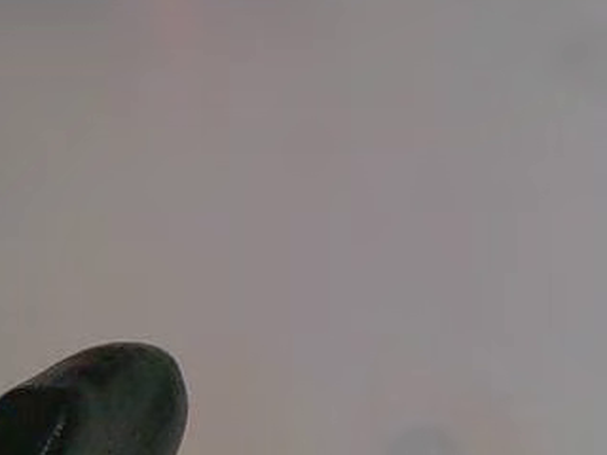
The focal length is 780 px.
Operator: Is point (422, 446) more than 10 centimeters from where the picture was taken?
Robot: Yep.
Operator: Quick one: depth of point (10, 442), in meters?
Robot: 0.070 meters.
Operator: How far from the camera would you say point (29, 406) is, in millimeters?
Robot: 75 millimeters.
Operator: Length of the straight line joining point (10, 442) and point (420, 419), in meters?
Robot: 0.118 meters.
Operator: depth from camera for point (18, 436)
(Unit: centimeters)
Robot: 7.1 centimeters.
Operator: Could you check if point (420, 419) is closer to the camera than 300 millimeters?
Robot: Yep.
